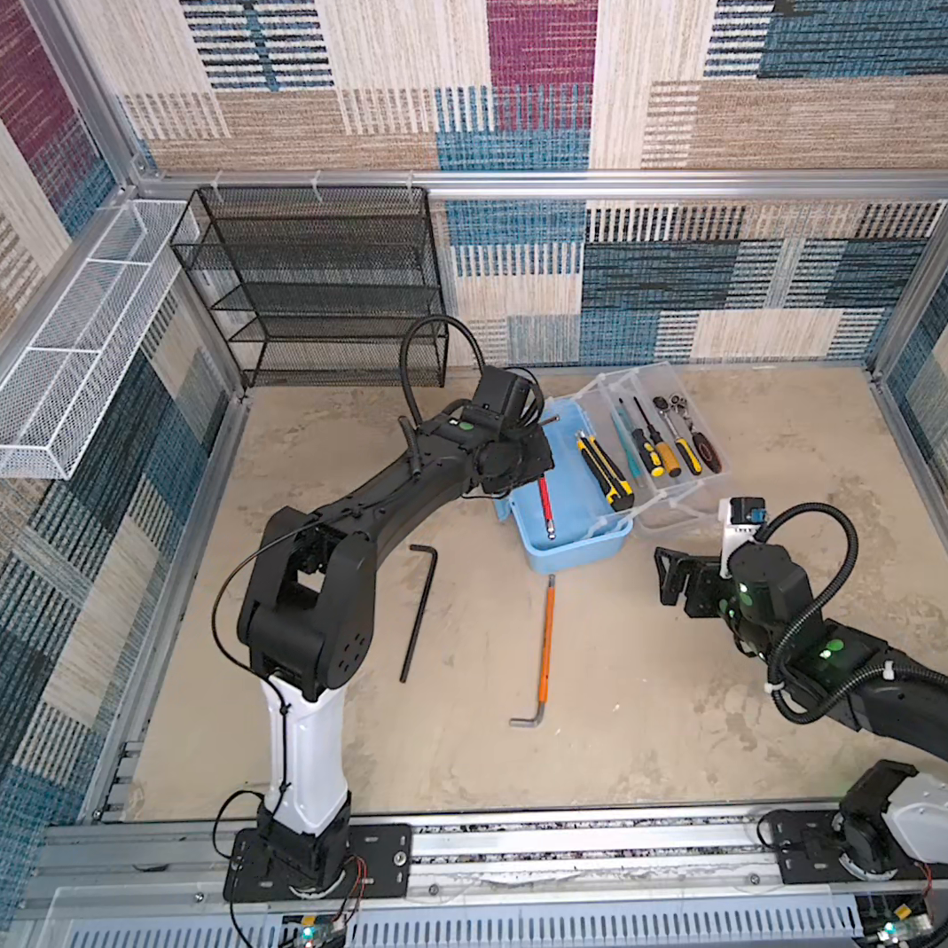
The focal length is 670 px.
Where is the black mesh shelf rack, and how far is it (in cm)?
(307, 285), 112.6 cm
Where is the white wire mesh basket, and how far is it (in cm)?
(46, 407), 72.7 cm
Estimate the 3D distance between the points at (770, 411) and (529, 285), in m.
0.473
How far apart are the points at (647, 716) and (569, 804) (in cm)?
14.0
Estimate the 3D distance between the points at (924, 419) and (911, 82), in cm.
54.2
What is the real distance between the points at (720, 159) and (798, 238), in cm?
20.4
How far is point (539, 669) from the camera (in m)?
0.881
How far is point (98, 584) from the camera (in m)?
0.874
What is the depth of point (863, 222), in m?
1.051
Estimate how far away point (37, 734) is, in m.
0.769
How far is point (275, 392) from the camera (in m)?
1.226
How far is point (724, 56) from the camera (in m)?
0.848
